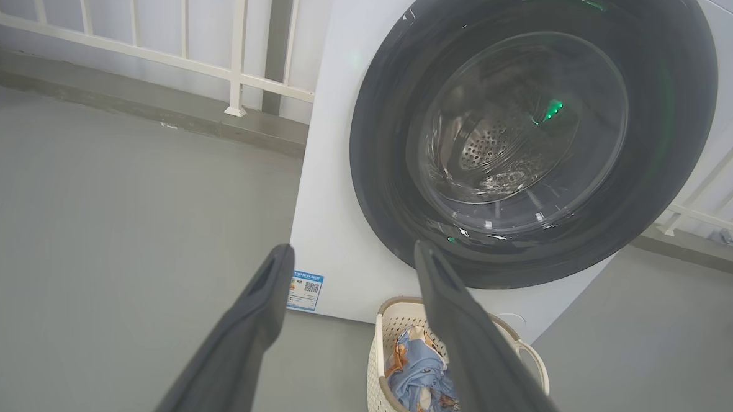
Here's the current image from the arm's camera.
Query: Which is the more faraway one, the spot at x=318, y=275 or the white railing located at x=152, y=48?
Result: white railing located at x=152, y=48
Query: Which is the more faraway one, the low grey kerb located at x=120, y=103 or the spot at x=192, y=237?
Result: low grey kerb located at x=120, y=103
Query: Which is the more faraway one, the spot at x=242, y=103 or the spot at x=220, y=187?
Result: spot at x=242, y=103
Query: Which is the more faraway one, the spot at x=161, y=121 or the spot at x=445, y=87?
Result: spot at x=161, y=121
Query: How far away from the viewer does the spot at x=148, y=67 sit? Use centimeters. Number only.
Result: 114.9
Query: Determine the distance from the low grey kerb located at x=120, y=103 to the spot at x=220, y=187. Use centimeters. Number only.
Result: 57.6
